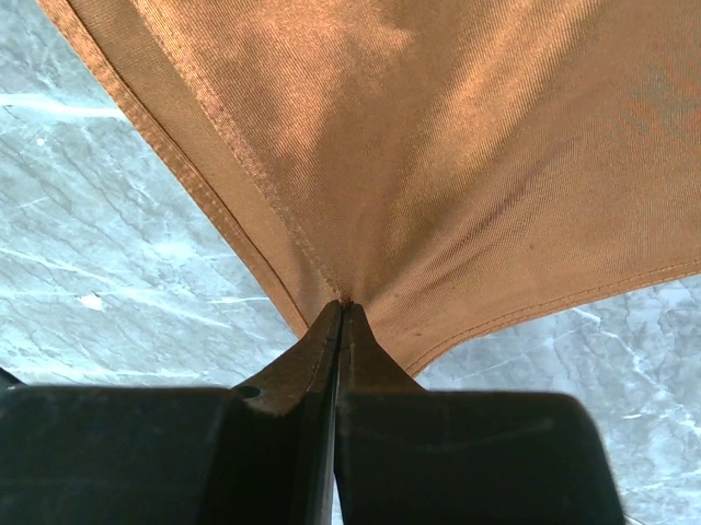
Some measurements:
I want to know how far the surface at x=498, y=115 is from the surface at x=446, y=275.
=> They're about 0.059m apart.
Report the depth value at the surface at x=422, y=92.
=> I'd estimate 0.118m.
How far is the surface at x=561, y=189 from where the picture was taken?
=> Its depth is about 0.135m.
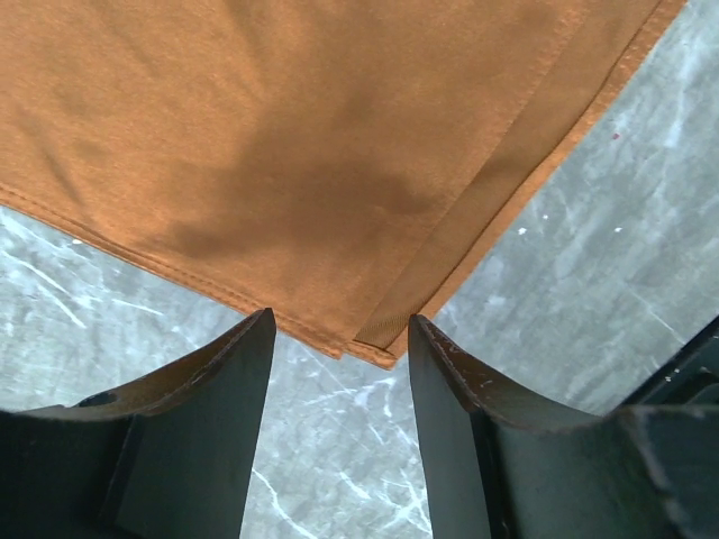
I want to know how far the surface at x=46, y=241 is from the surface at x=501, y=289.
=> They're about 0.192m apart.
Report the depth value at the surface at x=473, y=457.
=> I'd estimate 0.067m.
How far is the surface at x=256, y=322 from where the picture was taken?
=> Its depth is about 0.130m.
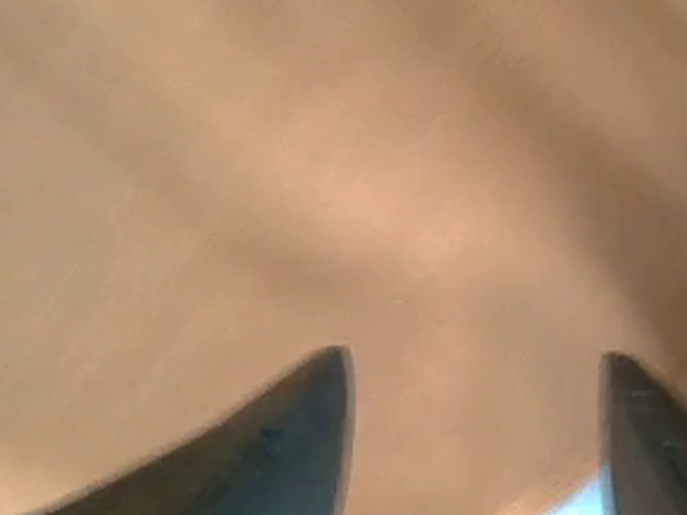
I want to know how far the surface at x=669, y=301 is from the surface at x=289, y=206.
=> They're about 0.089m apart.
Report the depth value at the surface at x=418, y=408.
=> I'd estimate 0.239m.
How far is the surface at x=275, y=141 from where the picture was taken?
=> Its depth is about 0.216m.
